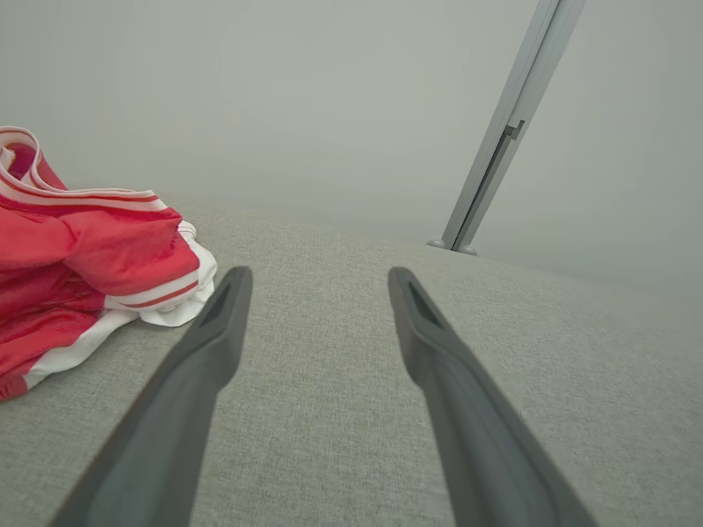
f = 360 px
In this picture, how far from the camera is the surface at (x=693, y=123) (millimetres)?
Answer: 620 mm, roughly.
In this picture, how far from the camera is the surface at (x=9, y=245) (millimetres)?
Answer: 175 mm, roughly.
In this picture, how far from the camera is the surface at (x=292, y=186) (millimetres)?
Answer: 714 mm, roughly.
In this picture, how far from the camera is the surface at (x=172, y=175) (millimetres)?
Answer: 712 mm, roughly.
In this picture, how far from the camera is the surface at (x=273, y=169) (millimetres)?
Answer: 697 mm, roughly.
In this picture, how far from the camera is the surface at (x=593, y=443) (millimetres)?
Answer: 249 mm, roughly.
